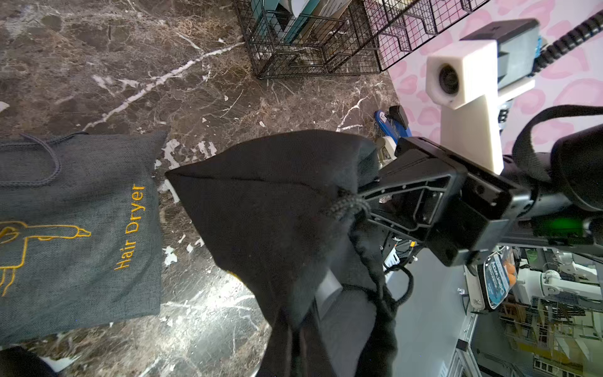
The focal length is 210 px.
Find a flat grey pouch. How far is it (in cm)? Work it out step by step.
Position in the image: (82, 228)
Edge pixels: (83, 132), (83, 327)
Size in the image = 327 − 132 = 195 px
True size ≈ 18.1 cm
Distance = focal length × true size ÷ size in the image = 210 × 18.1 ÷ 195 = 19.5 cm
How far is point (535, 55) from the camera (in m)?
0.123
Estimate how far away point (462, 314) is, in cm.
70.7
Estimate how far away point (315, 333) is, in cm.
7.1
